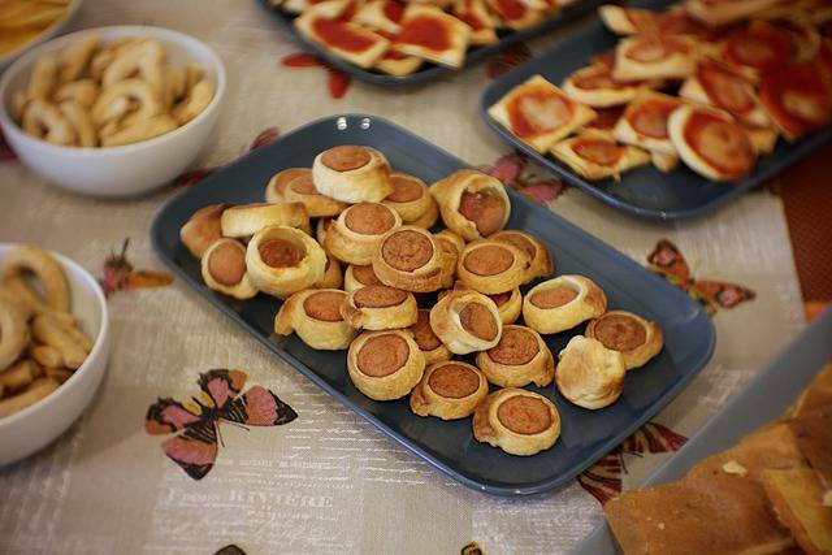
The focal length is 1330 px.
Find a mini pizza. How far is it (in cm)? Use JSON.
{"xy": [540, 113], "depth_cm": 86.4}
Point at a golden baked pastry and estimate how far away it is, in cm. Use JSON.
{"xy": [516, 421], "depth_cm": 67.5}
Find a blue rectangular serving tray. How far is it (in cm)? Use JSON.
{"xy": [397, 415], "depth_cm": 69.6}
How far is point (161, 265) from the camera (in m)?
0.789
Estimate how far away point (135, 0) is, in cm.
98.7
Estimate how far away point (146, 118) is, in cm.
79.2
